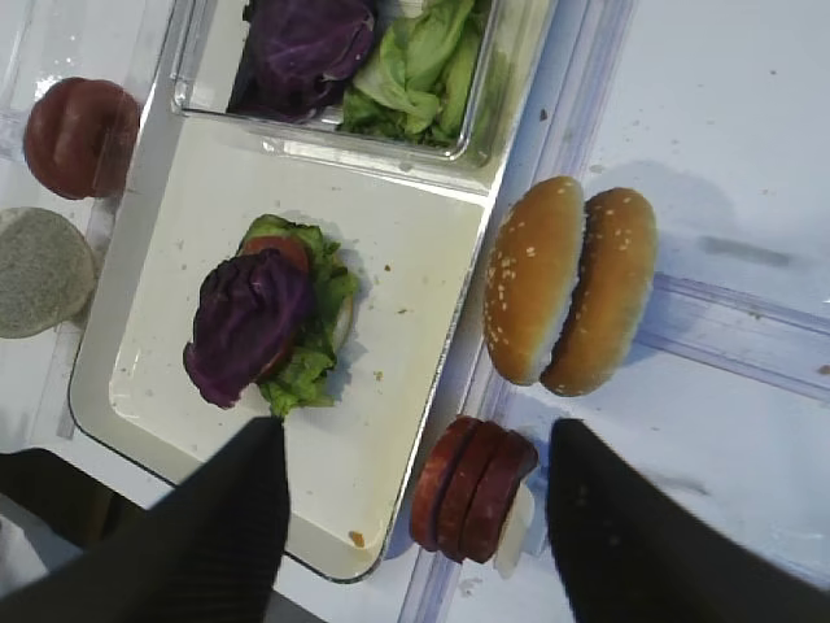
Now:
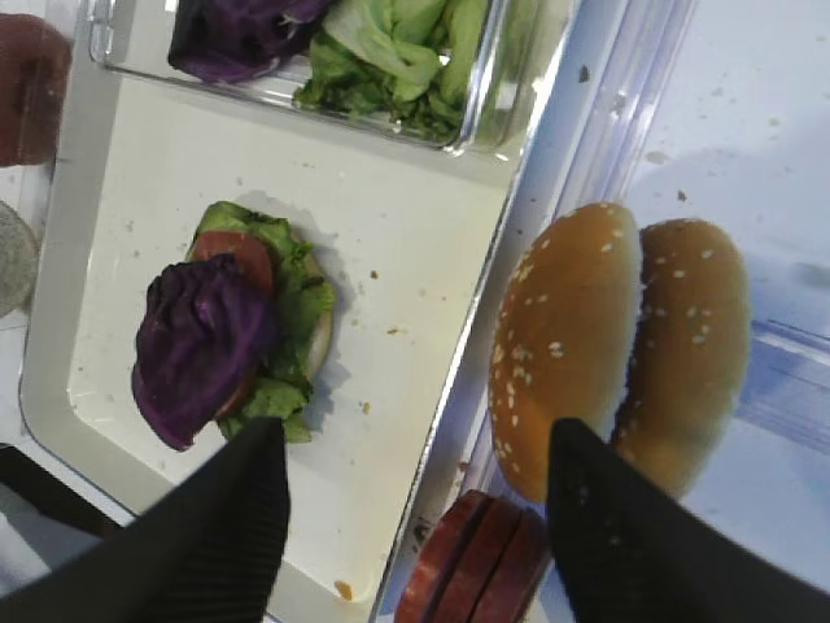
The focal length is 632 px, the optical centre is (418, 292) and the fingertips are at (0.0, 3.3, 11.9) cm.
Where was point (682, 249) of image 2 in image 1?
[612, 199]
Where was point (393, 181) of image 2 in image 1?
[403, 196]
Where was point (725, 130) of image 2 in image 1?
[643, 148]
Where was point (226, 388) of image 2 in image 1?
[272, 347]
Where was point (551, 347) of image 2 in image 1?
[527, 252]
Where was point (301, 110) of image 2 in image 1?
[333, 144]
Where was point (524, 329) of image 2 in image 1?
[509, 246]
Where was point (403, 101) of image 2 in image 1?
[413, 133]
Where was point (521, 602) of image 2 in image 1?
[511, 486]
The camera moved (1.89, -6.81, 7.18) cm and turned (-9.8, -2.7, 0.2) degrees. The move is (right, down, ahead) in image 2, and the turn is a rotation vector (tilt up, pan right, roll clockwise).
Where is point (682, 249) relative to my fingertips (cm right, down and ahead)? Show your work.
In image 1: (612, 199)
Lens distortion: small
Without the rotation = (612, 199) rotated by (9.8, 2.7, -0.2) degrees = (654, 81)
Disparity in y = 81 − 249 = -168 px
Pixels from centre = 81 − 292 = -211 px
Depth = (focal length × move down − pixels from centre × move ahead) ÷ disparity = (632 × (-6.81) − (-211) × 7.18) ÷ (-168) = (-4303.92 − (-1514.98)) ÷ (-168) = -2788.94 ÷ (-168) = 16.6 cm
Right of the camera = (x − centre x) × depth ÷ focal length = (682 − 418) × 16.6 ÷ 632 = 6.9 cm
Down from the camera = (y − centre y) × depth ÷ focal length = (249 − 292) × 16.6 ÷ 632 = -1.1 cm
From the fingertips = (right, down, depth) − fingertips = (6.9, -1.1, 16.6) − (0.0, 3.3, 11.9) = (6.9, -4.4, 4.7) cm
Is that point where the fingertips would close? no
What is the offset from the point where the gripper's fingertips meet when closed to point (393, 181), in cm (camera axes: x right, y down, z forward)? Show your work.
In image 1: (403, 196)
Lens distortion: small
Without the rotation = (403, 196) rotated by (9.8, 2.7, -0.2) degrees = (432, 81)
Disparity in y = 81 − 181 = -100 px
Pixels from centre = 81 − 292 = -211 px
Depth = (focal length × move down − pixels from centre × move ahead) ÷ disparity = (632 × (-6.81) − (-211) × 7.18) ÷ (-100) = (-4303.92 − (-1514.98)) ÷ (-100) = -2788.94 ÷ (-100) = 27.9 cm
Right of the camera = (x − centre x) × depth ÷ focal length = (393 − 418) × 27.9 ÷ 632 = -1.1 cm
Down from the camera = (y − centre y) × depth ÷ focal length = (181 − 292) × 27.9 ÷ 632 = -4.9 cm
From the fingertips = (right, down, depth) − fingertips = (-1.1, -4.9, 27.9) − (0.0, 3.3, 11.9) = (-1.1, -8.2, 16.0) cm
Is that point where the fingertips would close? no
